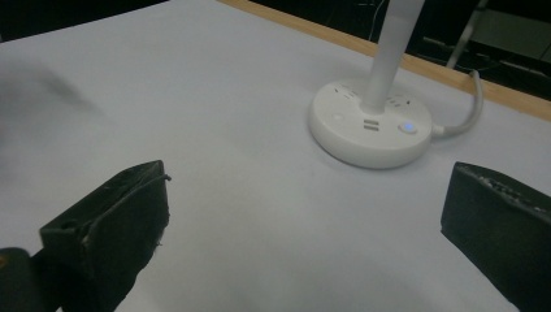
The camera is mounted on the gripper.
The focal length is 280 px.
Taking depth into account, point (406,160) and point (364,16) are 164 cm apart.
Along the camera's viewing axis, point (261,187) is 24 cm out.
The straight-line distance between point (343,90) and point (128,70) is 27 cm.
